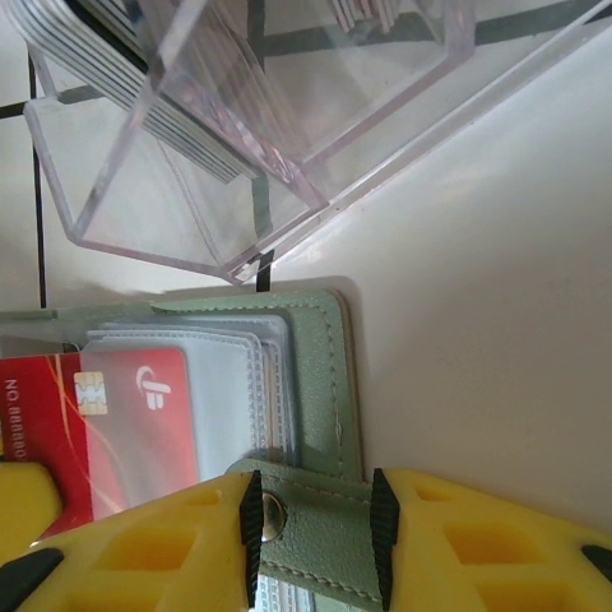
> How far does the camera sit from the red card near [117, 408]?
~12.5cm
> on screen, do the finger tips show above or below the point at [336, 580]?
above
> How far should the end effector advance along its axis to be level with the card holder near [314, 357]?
~1.7cm
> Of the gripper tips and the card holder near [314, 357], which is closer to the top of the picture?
the card holder near [314, 357]
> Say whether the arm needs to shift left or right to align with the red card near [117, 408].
left
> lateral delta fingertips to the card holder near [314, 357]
left 0.1cm
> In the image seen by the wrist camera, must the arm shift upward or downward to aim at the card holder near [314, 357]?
up
